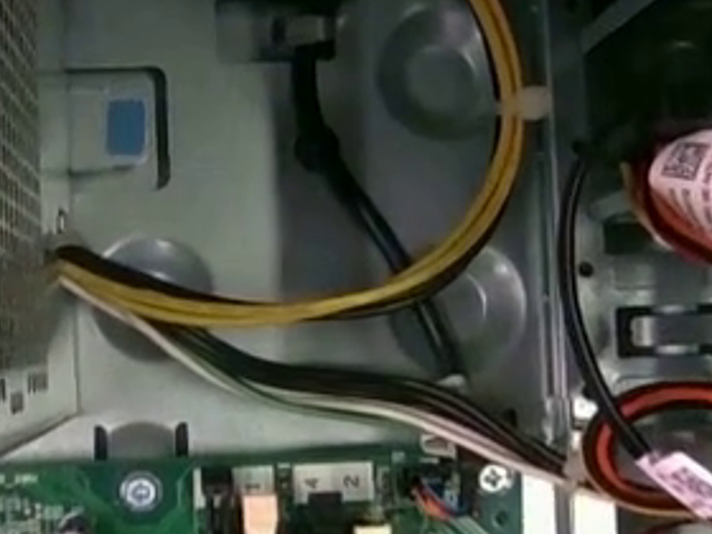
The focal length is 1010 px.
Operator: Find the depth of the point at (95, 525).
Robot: 20.0 cm
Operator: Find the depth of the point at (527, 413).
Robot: 22.4 cm
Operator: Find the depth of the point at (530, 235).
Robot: 22.8 cm
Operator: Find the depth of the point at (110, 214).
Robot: 21.6 cm
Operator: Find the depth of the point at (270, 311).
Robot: 18.2 cm
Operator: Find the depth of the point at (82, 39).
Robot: 21.8 cm
